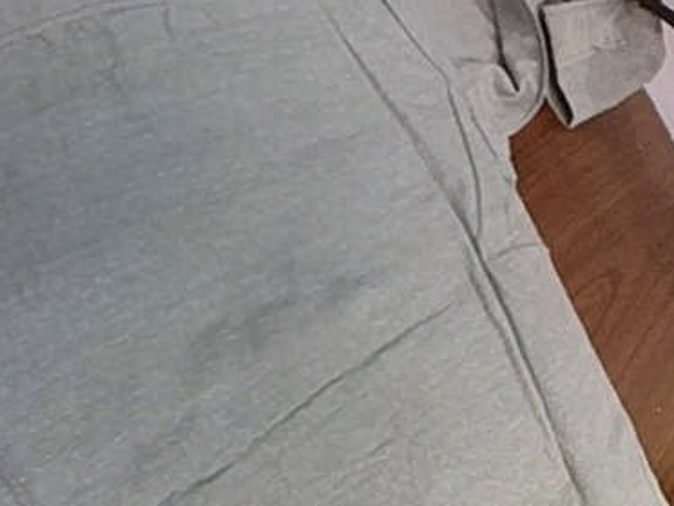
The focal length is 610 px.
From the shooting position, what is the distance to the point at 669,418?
42.6 cm

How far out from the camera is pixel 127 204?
0.812 feet

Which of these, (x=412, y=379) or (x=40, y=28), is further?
(x=412, y=379)

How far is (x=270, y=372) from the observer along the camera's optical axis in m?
0.258

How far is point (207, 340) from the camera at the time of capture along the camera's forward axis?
24.8 cm

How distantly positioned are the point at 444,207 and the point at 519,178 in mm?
85

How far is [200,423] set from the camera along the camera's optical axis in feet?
0.770

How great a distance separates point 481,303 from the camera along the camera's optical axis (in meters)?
0.338

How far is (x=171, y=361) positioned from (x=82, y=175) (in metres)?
0.088

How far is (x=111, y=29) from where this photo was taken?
0.869 ft

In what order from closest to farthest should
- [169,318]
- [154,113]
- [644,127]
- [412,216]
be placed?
[169,318], [154,113], [412,216], [644,127]

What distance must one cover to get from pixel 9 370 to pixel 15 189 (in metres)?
0.075

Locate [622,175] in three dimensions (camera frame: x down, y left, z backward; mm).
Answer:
(-69, -247, -487)

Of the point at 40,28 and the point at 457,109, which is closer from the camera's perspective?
the point at 40,28

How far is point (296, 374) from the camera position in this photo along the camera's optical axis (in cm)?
26.5

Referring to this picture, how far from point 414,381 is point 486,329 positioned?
0.204 feet

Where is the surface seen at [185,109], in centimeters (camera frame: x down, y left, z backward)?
(-6.8, 7.0, -27.7)

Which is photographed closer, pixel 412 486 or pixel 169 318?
pixel 169 318

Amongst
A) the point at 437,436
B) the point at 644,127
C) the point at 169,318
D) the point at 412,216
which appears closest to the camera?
the point at 169,318

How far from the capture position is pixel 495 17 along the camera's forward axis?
0.458 m

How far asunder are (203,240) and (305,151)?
7.7 cm

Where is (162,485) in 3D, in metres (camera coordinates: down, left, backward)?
(0.090, 0.067, -0.218)

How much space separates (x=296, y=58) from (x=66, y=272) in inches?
6.85
